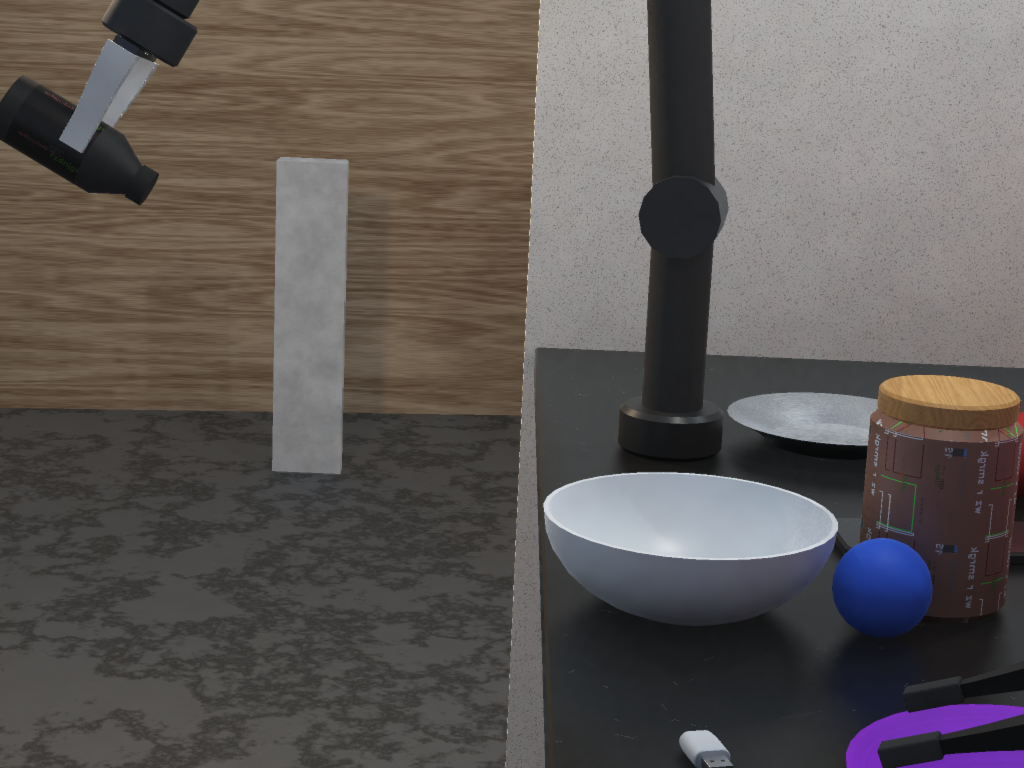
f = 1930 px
From where the camera stands, is the bowl at pixel (688, 531) or the spot at (165, 530) closer?
A: the bowl at pixel (688, 531) B: the spot at (165, 530)
A
From where the camera stands, is the plate at pixel (810, 422) or the jar at pixel (947, 485) closer?
A: the plate B: the jar
B
From where the camera stands, is the spot at (767, 264) or the bottle at pixel (42, 130) closer?
A: the bottle at pixel (42, 130) B: the spot at (767, 264)
A
From where the camera stands, is the spot at (110, 719) or the spot at (130, 420) closer?
A: the spot at (130, 420) B: the spot at (110, 719)
B
From where the camera stands, is the spot at (918, 221) or the spot at (64, 157) closer?
A: the spot at (64, 157) B: the spot at (918, 221)
A
Find out if the spot at (85, 145) is farther than 0.73m from the camera
A: No B: Yes
B
